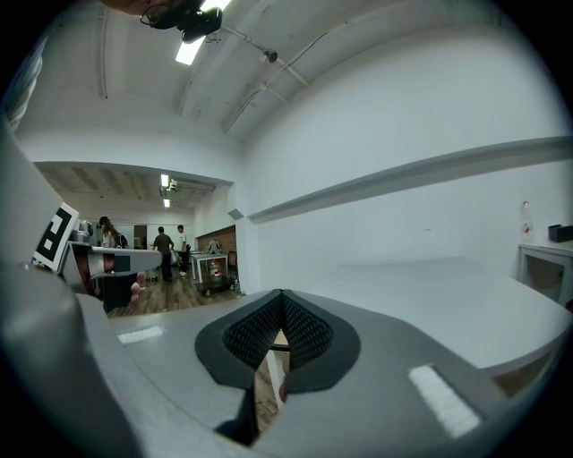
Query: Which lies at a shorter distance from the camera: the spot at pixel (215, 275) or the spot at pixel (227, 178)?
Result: That would be the spot at pixel (227, 178).
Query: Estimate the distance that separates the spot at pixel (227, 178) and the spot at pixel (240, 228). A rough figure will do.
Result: My estimate is 0.9 meters.
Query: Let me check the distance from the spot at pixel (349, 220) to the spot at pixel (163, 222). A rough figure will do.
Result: About 7.0 meters.
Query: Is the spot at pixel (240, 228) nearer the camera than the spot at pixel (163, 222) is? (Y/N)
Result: Y.
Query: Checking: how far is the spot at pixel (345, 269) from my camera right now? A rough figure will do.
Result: It's about 1.0 meters away.
